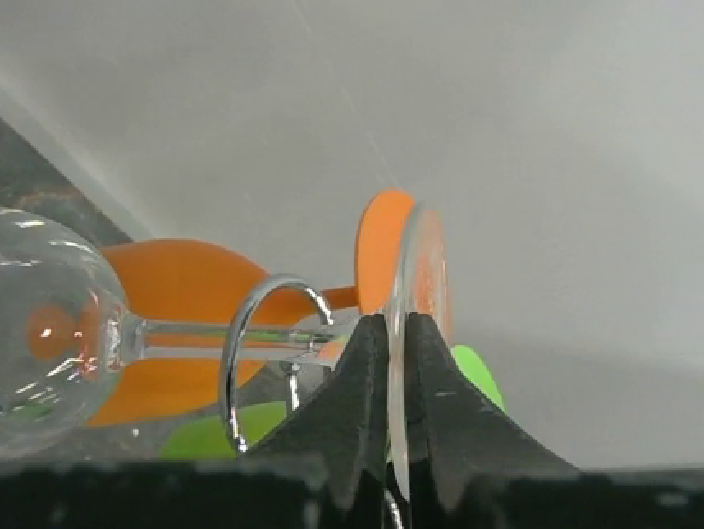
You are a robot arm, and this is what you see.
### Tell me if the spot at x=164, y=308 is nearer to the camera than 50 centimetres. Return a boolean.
true

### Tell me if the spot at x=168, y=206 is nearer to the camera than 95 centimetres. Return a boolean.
true

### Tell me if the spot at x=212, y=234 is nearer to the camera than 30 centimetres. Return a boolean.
false

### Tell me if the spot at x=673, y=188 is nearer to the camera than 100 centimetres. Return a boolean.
true

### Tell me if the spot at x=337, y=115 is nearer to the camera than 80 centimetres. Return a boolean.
true

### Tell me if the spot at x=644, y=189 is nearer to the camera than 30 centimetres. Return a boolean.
false

